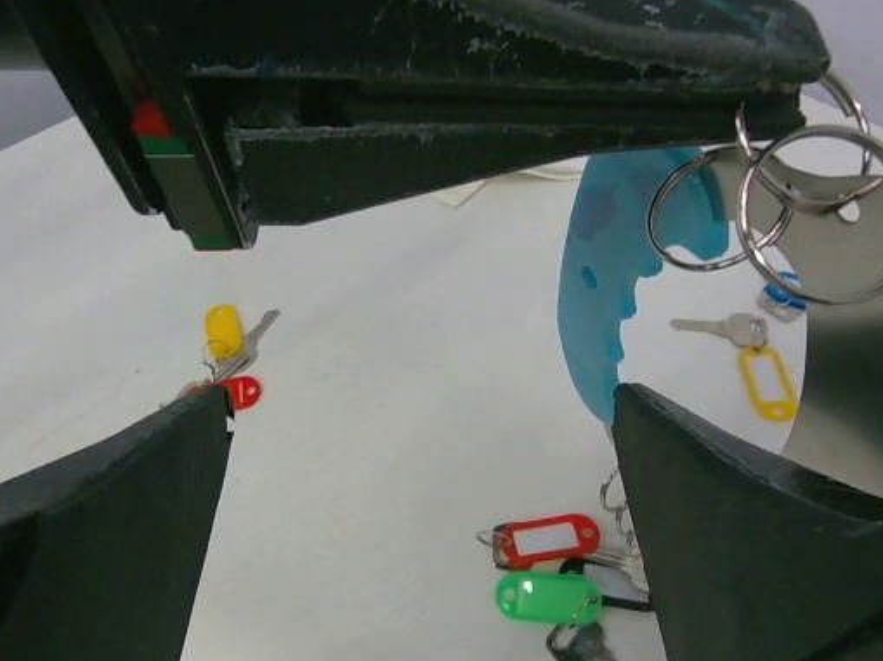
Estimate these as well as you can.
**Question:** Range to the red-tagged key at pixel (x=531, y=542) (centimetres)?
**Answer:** About 32.8 centimetres.

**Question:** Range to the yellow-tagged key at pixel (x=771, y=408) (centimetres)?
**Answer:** About 36.4 centimetres.

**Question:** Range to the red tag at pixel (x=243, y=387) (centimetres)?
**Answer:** About 41.5 centimetres.

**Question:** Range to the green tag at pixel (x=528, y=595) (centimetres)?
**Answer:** About 31.4 centimetres.

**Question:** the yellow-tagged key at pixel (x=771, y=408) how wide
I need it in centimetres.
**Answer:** About 2.5 centimetres.

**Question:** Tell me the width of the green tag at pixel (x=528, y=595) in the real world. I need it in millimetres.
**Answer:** About 21 millimetres.

